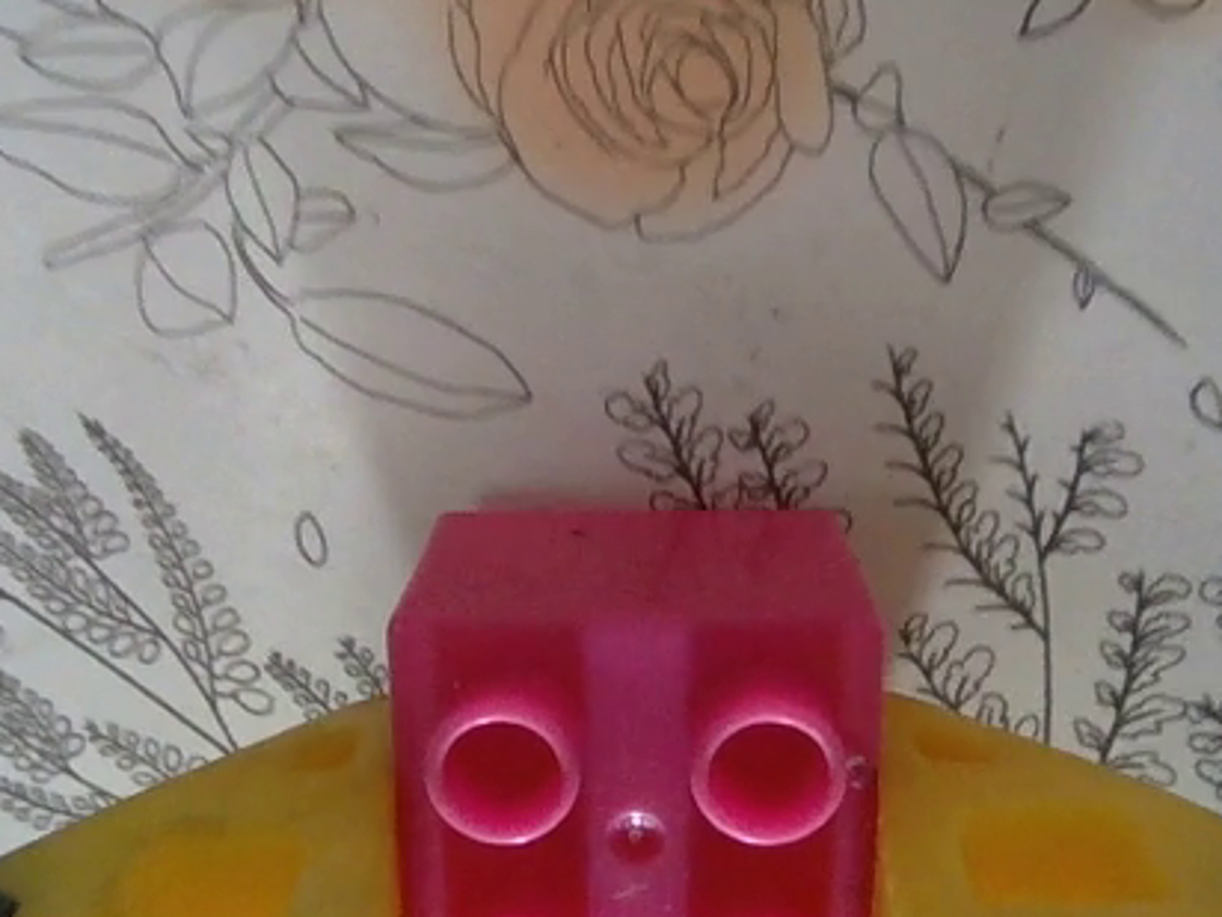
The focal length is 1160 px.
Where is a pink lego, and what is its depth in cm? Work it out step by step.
Pixel: (639, 704)
Opposite edges: (398, 771), (873, 771)
Size in the image = 873 - 398 = 475 px
Physical size ~ 3.2 cm
Distance from the camera = focal length * physical size / size in the image = 1160 * 3.2 / 475 = 7.8 cm
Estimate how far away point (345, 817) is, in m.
0.07
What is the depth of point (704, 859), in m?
0.08
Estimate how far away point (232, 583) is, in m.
0.10
